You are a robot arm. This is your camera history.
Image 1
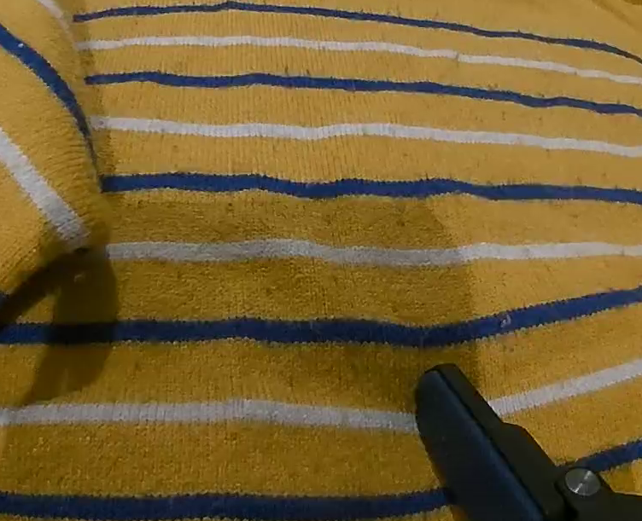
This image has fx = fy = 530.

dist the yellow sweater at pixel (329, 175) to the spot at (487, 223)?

4.8 cm

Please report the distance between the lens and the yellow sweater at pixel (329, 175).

14.7 cm

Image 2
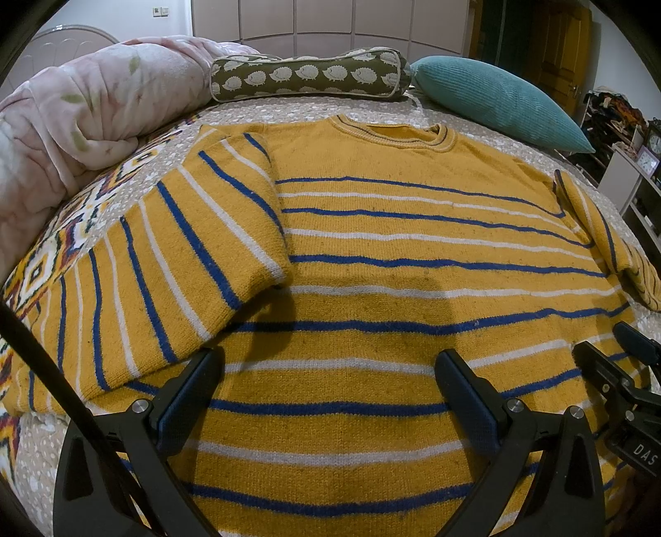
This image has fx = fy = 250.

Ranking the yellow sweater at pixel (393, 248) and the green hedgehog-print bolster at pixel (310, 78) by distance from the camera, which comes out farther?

The green hedgehog-print bolster

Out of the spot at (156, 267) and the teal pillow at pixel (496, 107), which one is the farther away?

The teal pillow at pixel (496, 107)

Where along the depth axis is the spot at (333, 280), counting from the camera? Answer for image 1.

12.8 cm

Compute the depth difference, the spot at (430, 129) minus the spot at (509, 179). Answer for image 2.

6.4 cm

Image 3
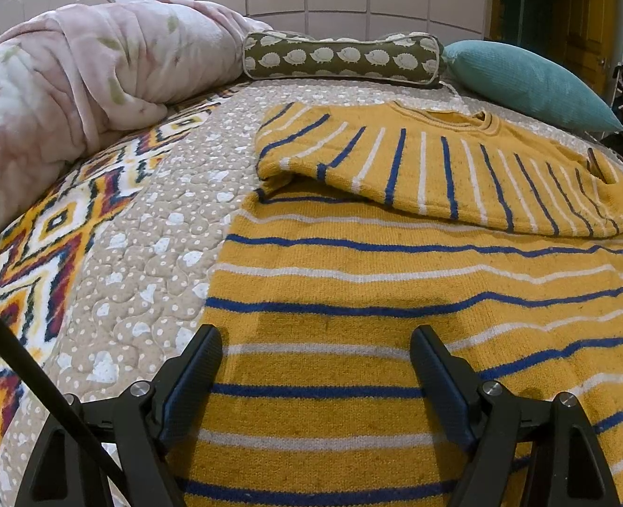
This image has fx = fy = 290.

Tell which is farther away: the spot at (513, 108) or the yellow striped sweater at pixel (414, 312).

The spot at (513, 108)

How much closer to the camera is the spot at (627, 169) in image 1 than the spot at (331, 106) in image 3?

16.4 cm

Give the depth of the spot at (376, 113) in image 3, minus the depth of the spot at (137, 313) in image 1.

21.2 cm

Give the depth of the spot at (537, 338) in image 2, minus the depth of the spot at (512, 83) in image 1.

-7.7 cm

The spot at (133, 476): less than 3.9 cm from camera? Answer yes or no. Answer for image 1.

No

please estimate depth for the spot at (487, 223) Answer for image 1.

14.5 cm

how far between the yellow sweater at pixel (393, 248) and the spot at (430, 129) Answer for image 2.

25.2 cm

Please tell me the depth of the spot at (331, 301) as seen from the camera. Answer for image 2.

13.1 cm

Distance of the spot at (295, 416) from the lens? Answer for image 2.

9.4 cm

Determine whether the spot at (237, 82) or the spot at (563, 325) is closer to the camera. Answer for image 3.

The spot at (563, 325)

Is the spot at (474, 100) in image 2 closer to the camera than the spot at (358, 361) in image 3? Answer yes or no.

No

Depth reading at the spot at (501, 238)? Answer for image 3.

16.3 cm

